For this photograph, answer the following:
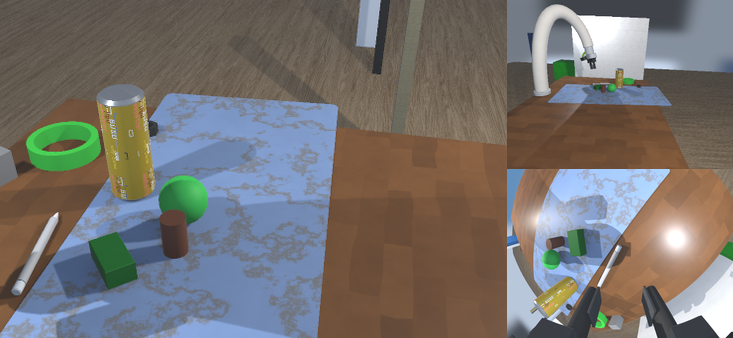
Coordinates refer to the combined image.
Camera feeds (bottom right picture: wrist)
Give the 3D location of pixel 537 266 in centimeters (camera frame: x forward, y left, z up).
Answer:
(30.4, 37.4, -5.9)

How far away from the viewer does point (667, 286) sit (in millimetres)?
178

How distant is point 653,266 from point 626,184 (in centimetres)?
16.6

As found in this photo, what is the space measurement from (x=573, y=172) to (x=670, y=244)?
0.931 ft

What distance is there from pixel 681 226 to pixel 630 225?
9.5cm

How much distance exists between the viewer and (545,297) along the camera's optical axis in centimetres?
14.4

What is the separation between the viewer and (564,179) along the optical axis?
6.50 inches

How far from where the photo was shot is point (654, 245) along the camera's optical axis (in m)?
0.163

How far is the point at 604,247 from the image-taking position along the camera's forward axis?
18.8cm

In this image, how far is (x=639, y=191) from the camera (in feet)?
0.461

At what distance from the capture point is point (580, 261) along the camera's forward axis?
0.709 feet

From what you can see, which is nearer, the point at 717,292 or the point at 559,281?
the point at 559,281

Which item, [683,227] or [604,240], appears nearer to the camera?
[683,227]

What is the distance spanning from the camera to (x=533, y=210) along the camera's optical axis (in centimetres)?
23.0

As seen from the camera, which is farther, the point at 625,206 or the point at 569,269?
the point at 569,269

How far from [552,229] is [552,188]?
0.430 ft

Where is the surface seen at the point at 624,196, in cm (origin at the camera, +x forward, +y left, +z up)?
(15.0, -0.8, 10.4)
